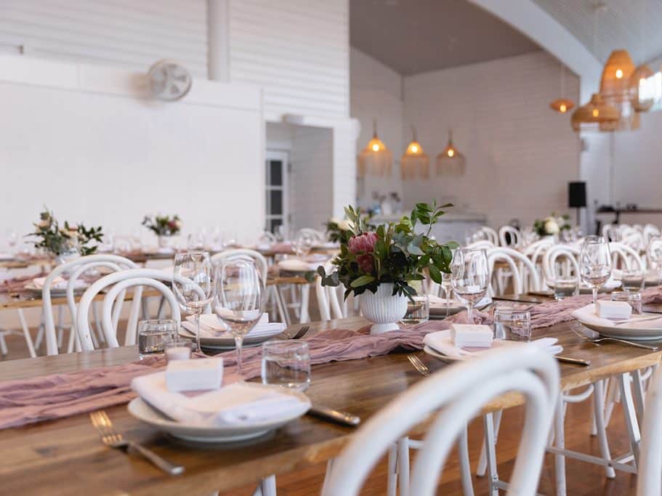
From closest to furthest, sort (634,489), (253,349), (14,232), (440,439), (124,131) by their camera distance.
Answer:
(440,439) < (253,349) < (634,489) < (14,232) < (124,131)

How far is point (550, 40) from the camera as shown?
11.7 metres

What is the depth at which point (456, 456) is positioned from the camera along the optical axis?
327 cm

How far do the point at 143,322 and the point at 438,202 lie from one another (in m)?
12.9

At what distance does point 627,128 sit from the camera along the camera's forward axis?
32.4 ft

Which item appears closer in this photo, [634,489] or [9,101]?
[634,489]

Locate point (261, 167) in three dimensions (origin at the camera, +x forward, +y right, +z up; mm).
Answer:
(9938, -915, 1070)

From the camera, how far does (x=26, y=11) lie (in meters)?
8.13

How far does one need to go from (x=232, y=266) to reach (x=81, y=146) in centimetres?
720

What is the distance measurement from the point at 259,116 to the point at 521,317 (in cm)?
837

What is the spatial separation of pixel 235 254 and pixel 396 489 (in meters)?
1.65

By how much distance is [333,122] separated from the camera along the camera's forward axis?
432 inches

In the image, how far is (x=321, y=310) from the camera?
2827 millimetres

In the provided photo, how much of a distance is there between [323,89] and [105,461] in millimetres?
10143

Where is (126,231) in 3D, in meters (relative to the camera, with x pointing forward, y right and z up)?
(8.56, -2.33, 0.19)

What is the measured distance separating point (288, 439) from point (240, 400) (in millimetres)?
105

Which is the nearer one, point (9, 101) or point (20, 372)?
point (20, 372)

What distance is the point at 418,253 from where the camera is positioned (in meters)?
1.95

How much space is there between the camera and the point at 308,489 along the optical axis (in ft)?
9.45

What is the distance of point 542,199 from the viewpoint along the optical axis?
13.0 meters

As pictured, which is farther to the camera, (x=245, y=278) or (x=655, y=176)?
(x=655, y=176)

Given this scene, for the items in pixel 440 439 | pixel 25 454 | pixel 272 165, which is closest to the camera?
pixel 440 439

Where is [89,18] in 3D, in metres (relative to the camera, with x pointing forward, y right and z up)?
(8.61, -2.77, 2.63)
